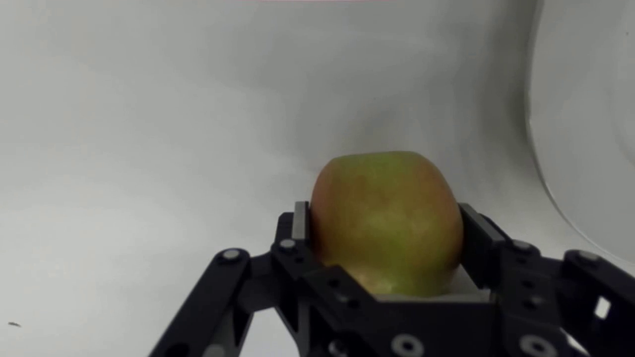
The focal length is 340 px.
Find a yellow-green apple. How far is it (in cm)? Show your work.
Pixel: (390, 217)
Opposite edges: (311, 224), (463, 224)
Size in the image = 463 − 311 = 152 px
True size ≈ 6.3 cm
Depth = focal length × true size ÷ size in the image = 340 × 6.3 ÷ 152 = 14.1 cm
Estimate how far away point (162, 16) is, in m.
0.150
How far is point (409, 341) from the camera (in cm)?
7.1
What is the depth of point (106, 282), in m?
0.210
